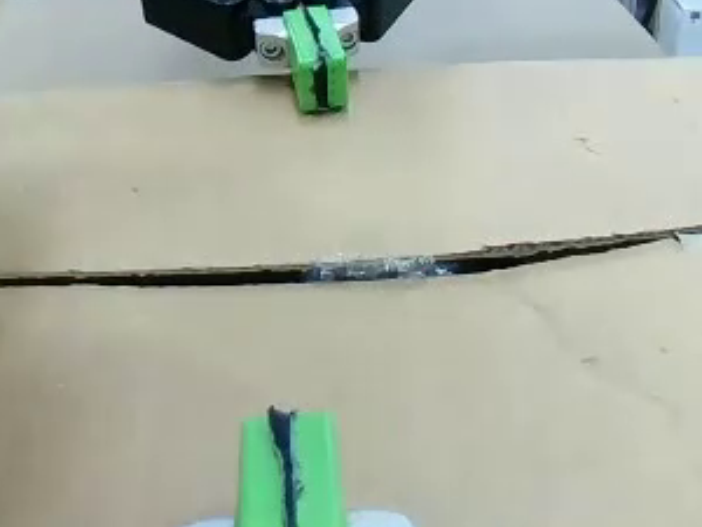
Measured from the camera, the point at (464, 101) is 30 cm away.
From the viewpoint of this photo, the point at (73, 230) is 24 cm away.
The distance between the lens and the point at (644, 202) is 25 cm.
The z-distance from the camera to the point at (193, 284) is 22 cm.
As the crow flies, the point at (73, 230) to the point at (43, 167) is 4 cm.
Comparing how far the point at (331, 352) and the point at (43, 167) are from the camera, the nearer is the point at (331, 352).
In this image, the depth of the point at (359, 382) is roughly 18 cm.
